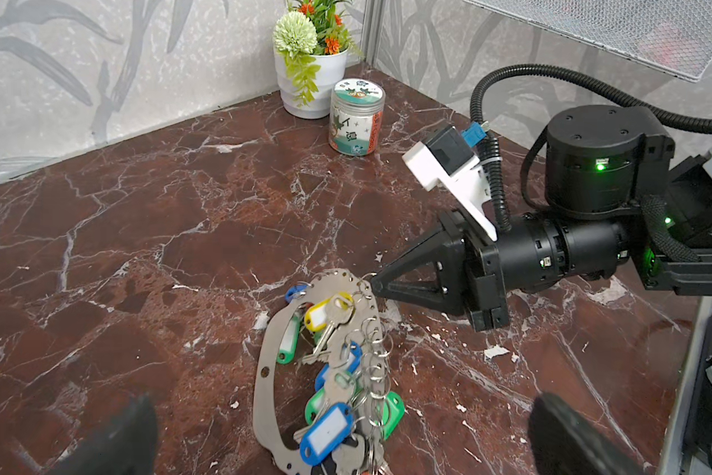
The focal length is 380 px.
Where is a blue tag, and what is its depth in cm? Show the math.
Pixel: (333, 425)
Endpoints: (302, 457), (350, 409)
Apparent size = √((350 - 302)² + (457 - 409)²) = 68 px
Physical size ≈ 4.6 cm
Distance from the camera = focal length · physical size / apparent size = 380 · 4.6 / 68 = 25.7 cm
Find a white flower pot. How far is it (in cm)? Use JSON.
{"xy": [333, 63], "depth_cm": 60.7}
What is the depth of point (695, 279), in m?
0.26
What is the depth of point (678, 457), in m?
0.34
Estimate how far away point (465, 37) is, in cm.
76.7
